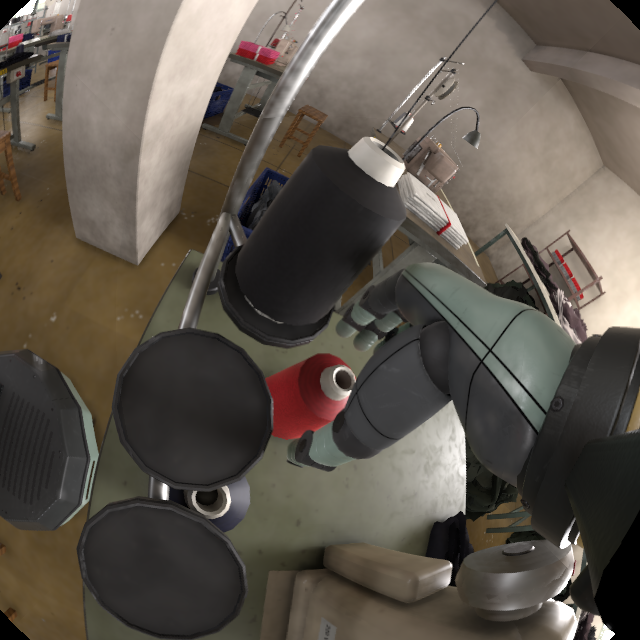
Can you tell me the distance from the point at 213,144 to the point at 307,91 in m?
2.156

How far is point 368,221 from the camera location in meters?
0.105

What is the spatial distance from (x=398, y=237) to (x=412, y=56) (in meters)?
2.745

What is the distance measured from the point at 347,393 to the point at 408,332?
0.350 feet

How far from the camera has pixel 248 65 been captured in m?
1.267

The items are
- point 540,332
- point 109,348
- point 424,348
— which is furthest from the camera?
point 109,348

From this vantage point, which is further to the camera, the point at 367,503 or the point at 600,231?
the point at 600,231

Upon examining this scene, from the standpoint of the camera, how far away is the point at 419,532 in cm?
27.6

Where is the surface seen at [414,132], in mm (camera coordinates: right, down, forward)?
(1405, -2787, 2989)

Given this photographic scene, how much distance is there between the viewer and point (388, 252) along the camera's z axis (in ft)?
7.056

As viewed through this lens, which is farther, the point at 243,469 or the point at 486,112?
the point at 486,112

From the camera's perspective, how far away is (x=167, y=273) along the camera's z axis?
1.050 meters

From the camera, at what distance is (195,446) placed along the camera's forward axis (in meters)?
0.111

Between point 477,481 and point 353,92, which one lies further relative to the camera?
point 353,92

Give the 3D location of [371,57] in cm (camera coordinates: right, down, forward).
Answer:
(68.4, -348.5, 214.2)

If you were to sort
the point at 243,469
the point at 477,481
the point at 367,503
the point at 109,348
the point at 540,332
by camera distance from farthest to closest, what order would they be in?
the point at 477,481 → the point at 109,348 → the point at 367,503 → the point at 243,469 → the point at 540,332

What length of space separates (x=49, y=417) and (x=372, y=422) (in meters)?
0.839

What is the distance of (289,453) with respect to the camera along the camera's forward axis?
0.157 meters

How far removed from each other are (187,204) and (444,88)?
152.4 cm

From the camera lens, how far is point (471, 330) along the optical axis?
0.072 meters

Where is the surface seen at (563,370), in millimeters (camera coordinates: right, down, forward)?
(62, 13, 45)

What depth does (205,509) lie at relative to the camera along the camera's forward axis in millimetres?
108

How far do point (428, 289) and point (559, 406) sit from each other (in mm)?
75
